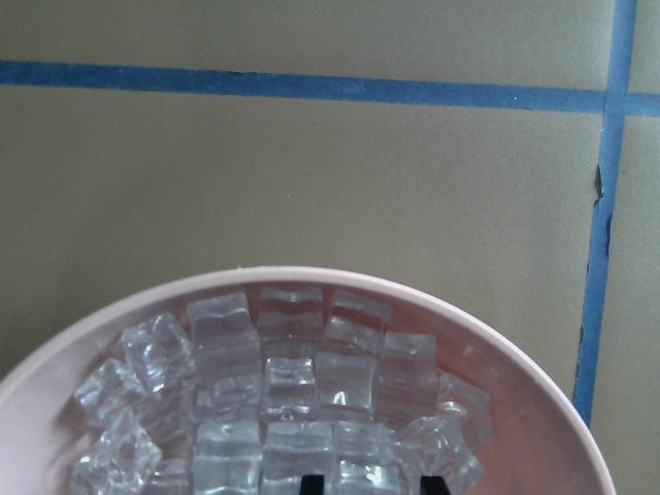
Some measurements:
will need to grip the ice at (113, 387), how wide is it
Roughly 0.022 m.
